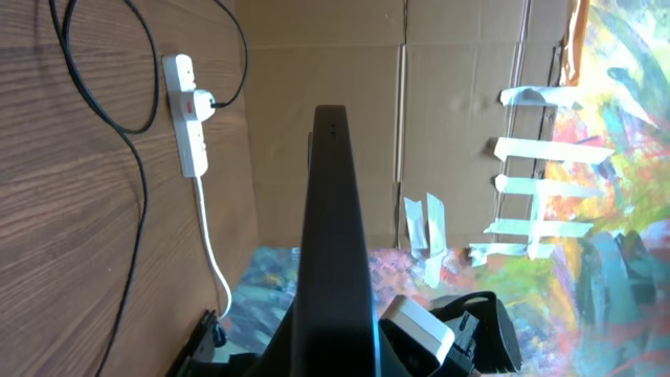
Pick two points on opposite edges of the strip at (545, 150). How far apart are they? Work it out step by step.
Actual size ≈ 33.5 cm
Endpoints: (495, 148), (611, 153)
Size in the image = √((611 − 495)² + (153 − 148)²) = 116 px
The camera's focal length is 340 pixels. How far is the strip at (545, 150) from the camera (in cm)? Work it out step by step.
Distance from the camera = focal length × actual size / size in the image = 340 × 33.5 / 116 = 98.2 cm
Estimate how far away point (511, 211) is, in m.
1.025
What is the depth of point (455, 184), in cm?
100.5
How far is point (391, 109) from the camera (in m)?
0.945
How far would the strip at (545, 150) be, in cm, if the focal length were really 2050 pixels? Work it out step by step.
Distance from the camera = focal length × actual size / size in the image = 2050 × 33.5 / 116 = 592.0 cm
